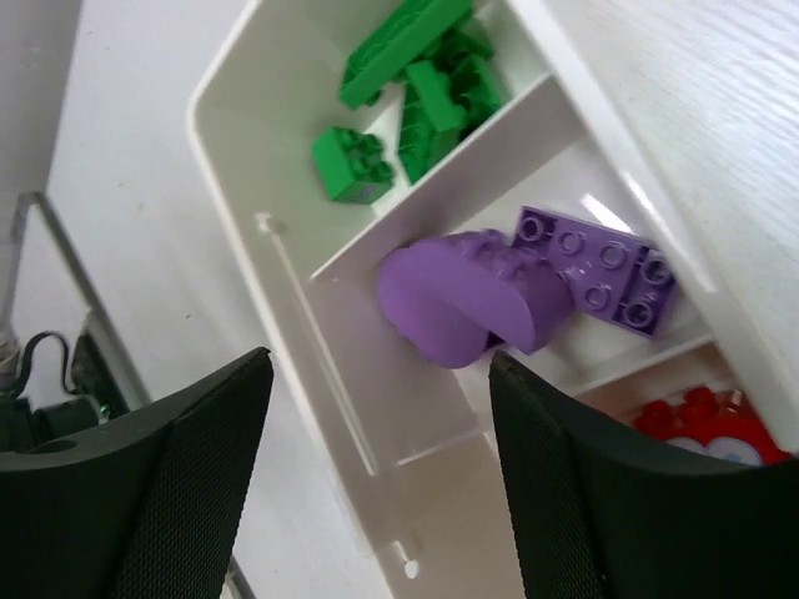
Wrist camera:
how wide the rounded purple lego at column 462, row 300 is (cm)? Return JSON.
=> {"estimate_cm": 5.0}
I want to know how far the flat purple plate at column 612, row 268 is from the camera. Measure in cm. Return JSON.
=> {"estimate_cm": 17.5}
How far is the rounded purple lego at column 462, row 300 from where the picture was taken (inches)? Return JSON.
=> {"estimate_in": 7.4}
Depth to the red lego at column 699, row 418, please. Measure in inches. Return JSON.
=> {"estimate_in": 6.4}
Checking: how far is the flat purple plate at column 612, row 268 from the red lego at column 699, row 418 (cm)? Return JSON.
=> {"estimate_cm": 5.8}
